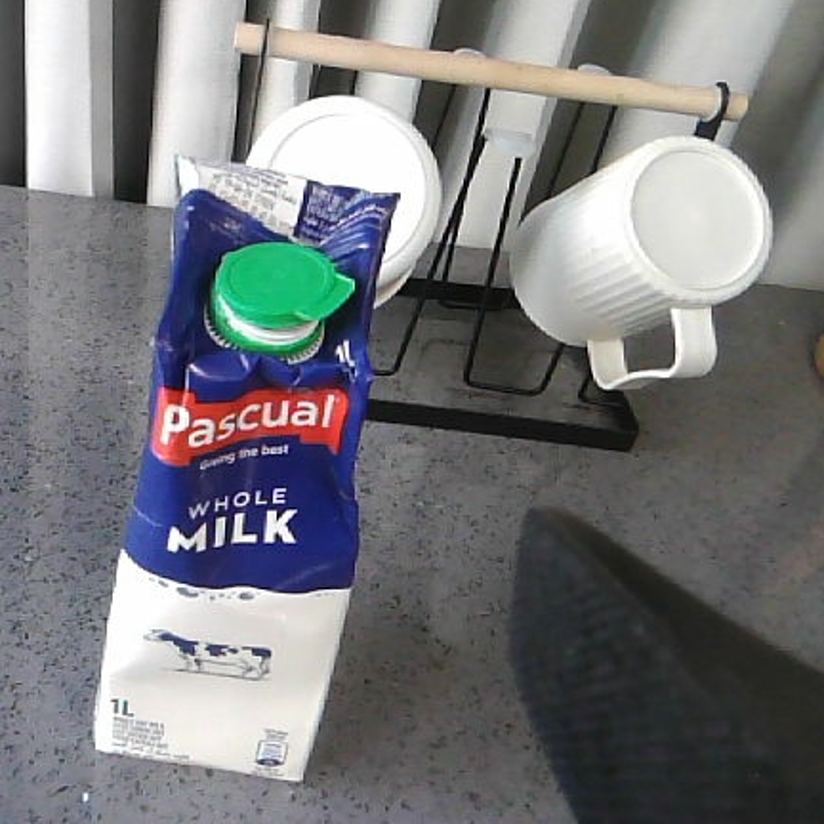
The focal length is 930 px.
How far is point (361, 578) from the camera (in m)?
0.412
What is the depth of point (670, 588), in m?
0.087
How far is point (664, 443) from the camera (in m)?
0.517
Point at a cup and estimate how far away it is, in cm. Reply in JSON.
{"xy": [660, 237], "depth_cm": 40.3}
